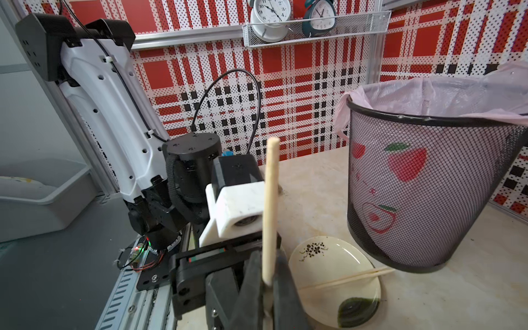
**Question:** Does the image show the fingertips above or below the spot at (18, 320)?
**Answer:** Above

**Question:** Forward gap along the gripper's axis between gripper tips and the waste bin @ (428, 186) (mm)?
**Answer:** 153

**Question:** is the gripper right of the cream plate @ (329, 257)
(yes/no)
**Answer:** No

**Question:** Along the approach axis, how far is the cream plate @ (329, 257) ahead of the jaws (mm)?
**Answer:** 191

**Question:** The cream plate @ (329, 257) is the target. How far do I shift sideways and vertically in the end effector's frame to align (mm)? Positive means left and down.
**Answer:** -125, 237

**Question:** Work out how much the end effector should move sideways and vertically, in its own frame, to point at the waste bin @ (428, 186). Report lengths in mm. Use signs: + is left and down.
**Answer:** -222, 52

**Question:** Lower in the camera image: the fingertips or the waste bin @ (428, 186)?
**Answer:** The fingertips

